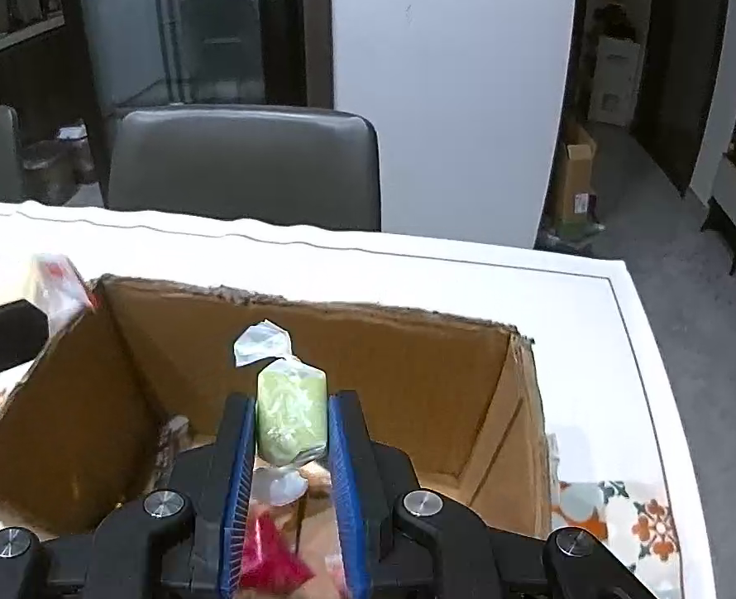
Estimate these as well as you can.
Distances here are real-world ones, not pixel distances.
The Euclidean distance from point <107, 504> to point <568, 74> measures 1299 mm.
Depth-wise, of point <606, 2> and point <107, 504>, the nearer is point <107, 504>.
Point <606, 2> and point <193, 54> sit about 2896 mm from each other.
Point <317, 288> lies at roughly 508 mm from the camera.
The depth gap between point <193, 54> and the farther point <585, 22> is 1548 mm.
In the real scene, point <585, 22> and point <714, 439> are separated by 2811 mm, point to point.
